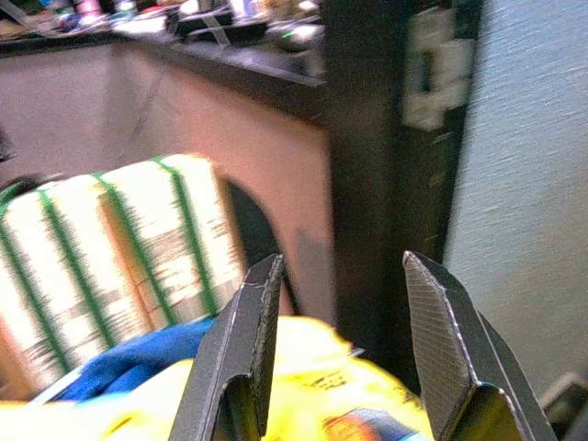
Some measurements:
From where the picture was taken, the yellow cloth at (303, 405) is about 220 millimetres away.
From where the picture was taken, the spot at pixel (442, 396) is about 76 millimetres away.
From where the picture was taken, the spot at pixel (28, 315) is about 334 millimetres away.
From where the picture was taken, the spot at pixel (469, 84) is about 237 millimetres away.
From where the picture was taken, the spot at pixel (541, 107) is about 283 millimetres away.
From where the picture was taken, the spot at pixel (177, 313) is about 395 millimetres away.
